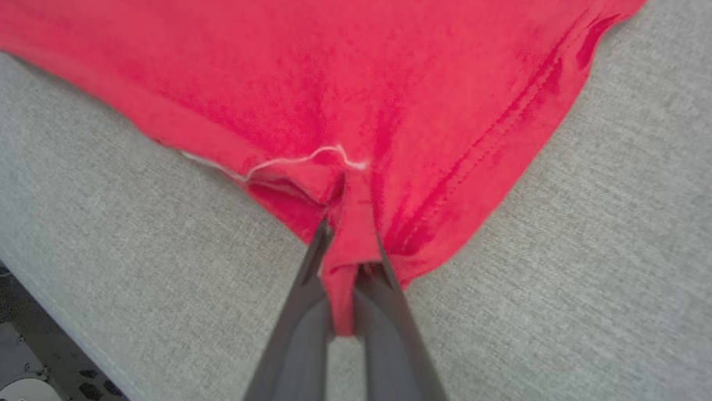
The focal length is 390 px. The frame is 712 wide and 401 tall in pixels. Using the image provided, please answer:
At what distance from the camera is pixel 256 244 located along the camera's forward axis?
0.154 meters

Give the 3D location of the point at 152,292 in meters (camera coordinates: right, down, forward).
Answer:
(-0.088, 0.040, 0.159)

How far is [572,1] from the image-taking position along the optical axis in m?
0.150

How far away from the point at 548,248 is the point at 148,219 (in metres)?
0.162

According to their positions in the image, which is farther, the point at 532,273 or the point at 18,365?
the point at 18,365

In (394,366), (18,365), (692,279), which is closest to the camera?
(394,366)

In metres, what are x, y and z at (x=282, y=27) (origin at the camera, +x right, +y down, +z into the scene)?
(-0.031, -0.073, 0.159)

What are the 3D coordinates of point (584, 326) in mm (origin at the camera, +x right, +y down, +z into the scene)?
(76, 42, 133)

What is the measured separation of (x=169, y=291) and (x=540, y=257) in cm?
14.5

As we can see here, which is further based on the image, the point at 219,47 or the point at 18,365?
the point at 18,365

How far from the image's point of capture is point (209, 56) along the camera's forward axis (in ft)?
0.521

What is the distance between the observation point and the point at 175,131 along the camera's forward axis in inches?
5.85

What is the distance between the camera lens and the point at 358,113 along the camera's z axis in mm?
147

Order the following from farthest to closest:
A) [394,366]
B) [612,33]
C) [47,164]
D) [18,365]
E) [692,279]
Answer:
[18,365], [47,164], [612,33], [692,279], [394,366]

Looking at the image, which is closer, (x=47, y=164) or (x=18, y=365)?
(x=47, y=164)

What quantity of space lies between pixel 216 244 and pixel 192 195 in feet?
0.081

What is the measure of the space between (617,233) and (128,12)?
222 mm

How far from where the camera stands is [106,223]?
6.62 inches

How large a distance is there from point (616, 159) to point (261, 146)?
13.1 cm

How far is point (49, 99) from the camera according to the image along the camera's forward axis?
0.605 ft

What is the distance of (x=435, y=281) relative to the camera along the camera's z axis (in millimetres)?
141

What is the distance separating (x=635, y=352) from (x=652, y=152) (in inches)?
2.76

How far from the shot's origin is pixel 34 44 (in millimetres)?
168
